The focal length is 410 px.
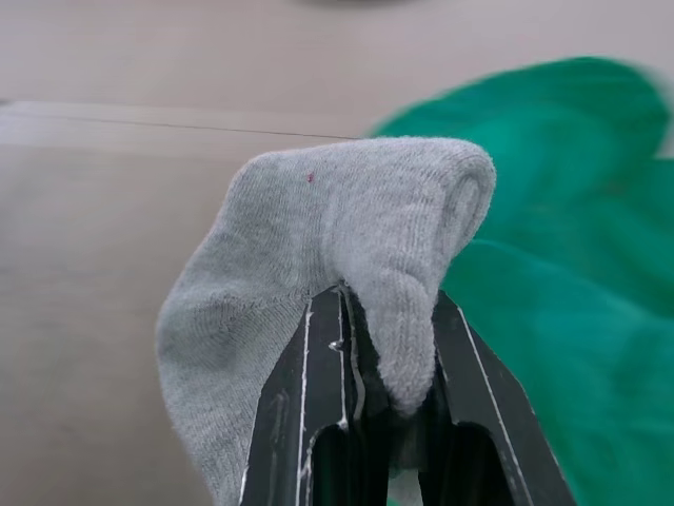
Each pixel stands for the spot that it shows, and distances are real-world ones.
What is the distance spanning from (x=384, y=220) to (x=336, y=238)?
0.023 m

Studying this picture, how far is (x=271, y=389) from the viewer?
6.2 centimetres

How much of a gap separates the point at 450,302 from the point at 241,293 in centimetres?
6.0

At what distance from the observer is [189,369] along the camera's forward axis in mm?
110

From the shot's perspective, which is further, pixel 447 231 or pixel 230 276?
pixel 230 276

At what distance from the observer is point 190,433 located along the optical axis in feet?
0.319

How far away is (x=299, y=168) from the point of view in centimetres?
11.4

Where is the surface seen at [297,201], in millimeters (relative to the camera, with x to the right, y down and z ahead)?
(-11, -13, 112)

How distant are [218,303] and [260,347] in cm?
1.8

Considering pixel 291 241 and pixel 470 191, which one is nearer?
pixel 470 191

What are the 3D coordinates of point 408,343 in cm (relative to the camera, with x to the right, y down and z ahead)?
(1.0, 1.4, 6.1)

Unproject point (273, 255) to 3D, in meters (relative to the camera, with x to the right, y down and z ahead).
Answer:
(-0.018, 0.002, 0.115)

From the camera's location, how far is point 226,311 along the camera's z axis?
111mm

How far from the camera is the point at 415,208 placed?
0.234 feet

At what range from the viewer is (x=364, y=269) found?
2.86 inches

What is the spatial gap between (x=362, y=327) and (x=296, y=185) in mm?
56

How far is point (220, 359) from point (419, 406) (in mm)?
64

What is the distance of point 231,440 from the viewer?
0.091 m

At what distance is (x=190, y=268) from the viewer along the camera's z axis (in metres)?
0.119

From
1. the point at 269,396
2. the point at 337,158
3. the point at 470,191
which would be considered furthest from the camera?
the point at 337,158

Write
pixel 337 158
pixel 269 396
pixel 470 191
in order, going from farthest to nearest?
1. pixel 337 158
2. pixel 470 191
3. pixel 269 396

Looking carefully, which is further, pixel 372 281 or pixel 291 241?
pixel 291 241

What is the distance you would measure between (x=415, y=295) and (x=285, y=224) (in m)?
0.058
